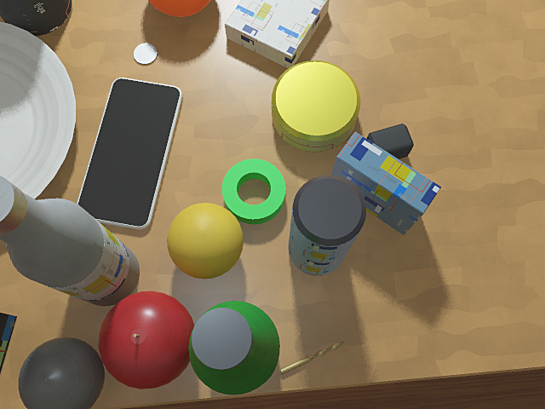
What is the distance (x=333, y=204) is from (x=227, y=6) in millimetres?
307

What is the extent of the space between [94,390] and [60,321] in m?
0.088

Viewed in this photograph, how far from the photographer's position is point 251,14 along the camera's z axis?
1.889 ft

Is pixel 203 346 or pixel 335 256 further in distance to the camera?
pixel 335 256

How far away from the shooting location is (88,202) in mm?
538

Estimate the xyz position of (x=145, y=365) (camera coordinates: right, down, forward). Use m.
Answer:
(-0.098, 0.124, 0.438)

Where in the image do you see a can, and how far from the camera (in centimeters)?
[324, 223], 40.1 centimeters

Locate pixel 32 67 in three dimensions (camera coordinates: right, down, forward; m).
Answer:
(-0.242, -0.138, 0.574)

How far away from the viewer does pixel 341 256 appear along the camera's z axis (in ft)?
1.500

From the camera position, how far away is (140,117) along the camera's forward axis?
1.846 feet

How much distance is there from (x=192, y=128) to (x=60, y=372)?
0.843ft

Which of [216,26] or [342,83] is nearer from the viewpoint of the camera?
[342,83]

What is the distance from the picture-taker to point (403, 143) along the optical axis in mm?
531

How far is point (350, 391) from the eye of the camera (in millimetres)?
1095

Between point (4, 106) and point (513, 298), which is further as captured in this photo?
point (4, 106)

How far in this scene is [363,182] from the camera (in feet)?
1.604

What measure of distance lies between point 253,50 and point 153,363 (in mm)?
328

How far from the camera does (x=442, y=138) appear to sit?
1.851 ft
